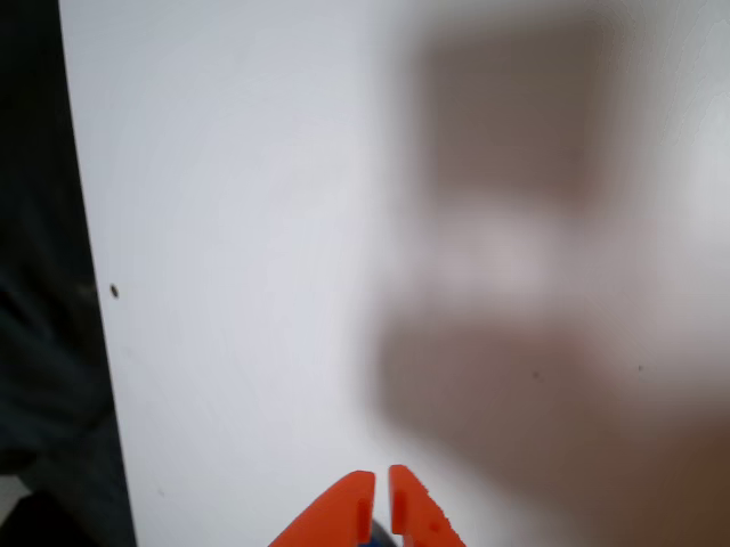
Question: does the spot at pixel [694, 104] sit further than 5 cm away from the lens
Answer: Yes

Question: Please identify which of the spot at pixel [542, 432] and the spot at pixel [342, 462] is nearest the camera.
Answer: spot at pixel [542, 432]

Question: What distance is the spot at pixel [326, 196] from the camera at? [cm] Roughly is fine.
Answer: 12

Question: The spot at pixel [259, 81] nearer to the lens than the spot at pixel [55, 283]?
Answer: Yes

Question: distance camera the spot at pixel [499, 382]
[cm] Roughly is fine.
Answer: 11

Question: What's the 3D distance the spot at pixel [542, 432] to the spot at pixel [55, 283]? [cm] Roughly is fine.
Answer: 36

